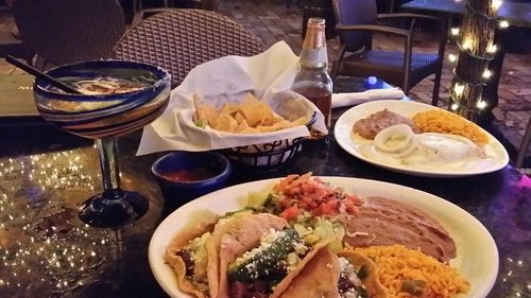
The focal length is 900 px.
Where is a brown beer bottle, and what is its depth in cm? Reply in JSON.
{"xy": [314, 69], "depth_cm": 150.8}
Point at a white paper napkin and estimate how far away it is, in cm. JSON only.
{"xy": [222, 90], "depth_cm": 153.9}
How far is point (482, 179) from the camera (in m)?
1.430
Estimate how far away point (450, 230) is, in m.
1.266
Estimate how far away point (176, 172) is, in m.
1.330
